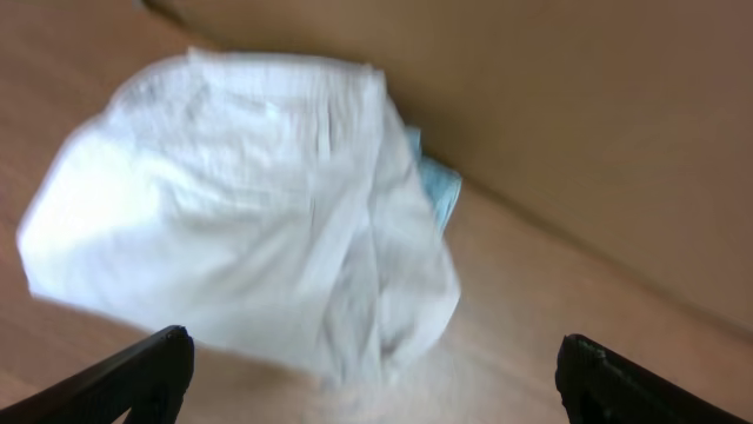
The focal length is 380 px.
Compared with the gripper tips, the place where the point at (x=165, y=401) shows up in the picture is lower.
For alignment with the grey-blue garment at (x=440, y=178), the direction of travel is right.
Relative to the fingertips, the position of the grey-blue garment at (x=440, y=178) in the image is higher.
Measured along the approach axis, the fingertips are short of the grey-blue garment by 28 cm.
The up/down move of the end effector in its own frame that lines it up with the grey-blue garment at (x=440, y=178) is 6 cm down.
